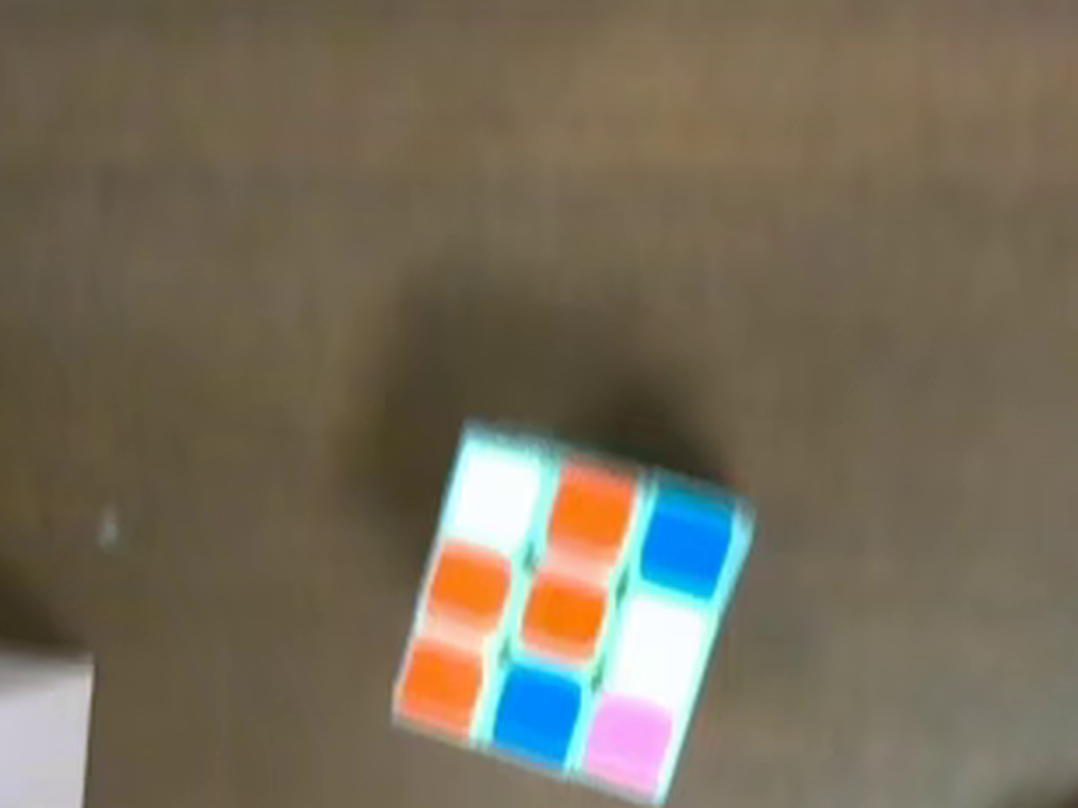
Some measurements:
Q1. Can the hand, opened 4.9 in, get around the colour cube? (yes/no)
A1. yes

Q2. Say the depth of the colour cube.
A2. about 8.5 in

